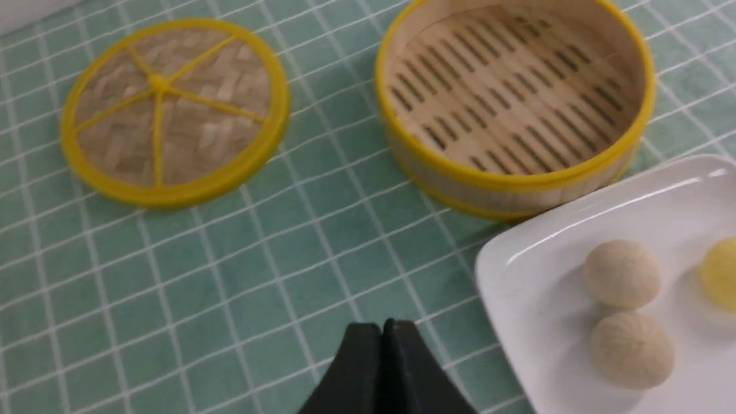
How far from the camera would you say the cream buns @ (x=621, y=273) is?
a) 16.6 inches b) 9.2 inches
a) 16.6 inches

Give me the depth of the plate @ (x=556, y=242).
a) 3.0 inches b) 5.5 inches c) 18.5 inches d) 10.1 inches
c) 18.5 inches

If I'm looking through this camera, how far away is the surface at (x=616, y=132)?
a) 53.3 inches b) 19.1 inches c) 26.9 inches d) 37.9 inches
b) 19.1 inches

Which is nearer to the camera, would you say: the surface at (x=20, y=309) or the steamer @ (x=513, y=188)?
a) the surface at (x=20, y=309) b) the steamer @ (x=513, y=188)
b) the steamer @ (x=513, y=188)

